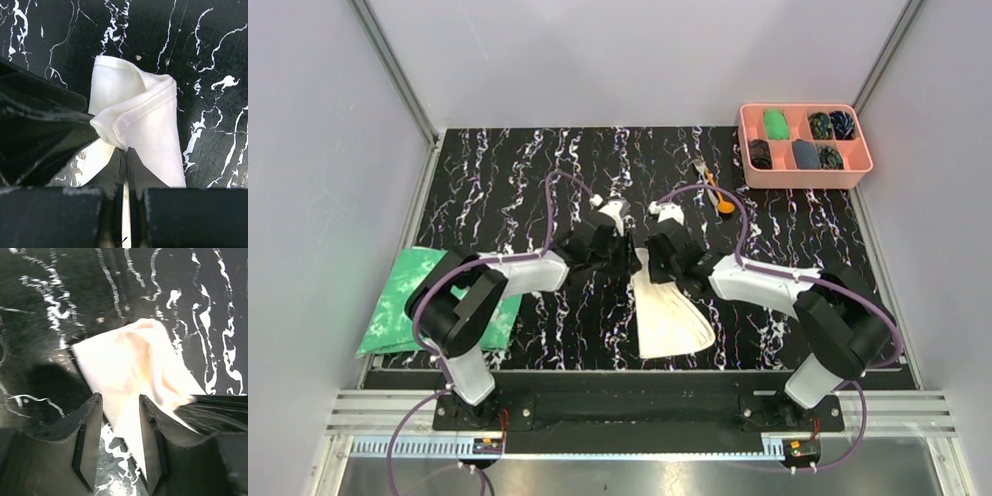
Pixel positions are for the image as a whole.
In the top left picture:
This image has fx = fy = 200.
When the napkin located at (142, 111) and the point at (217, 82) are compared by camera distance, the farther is the point at (217, 82).
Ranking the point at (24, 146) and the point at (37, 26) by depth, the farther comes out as the point at (37, 26).
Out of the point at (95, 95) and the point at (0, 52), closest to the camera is the point at (95, 95).
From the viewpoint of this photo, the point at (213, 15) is seventeen centimetres away.
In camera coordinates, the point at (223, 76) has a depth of eighteen centimetres.
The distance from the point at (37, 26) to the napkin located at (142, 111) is fourteen centimetres.
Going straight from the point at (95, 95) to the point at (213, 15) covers twelve centimetres.
